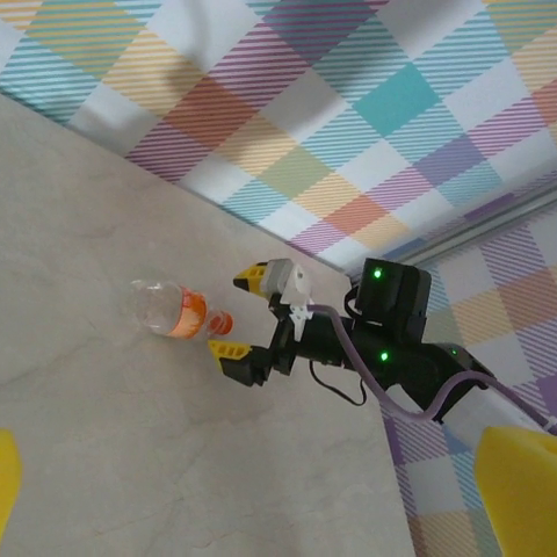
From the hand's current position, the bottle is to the left.
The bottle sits 49 cm from the camera.
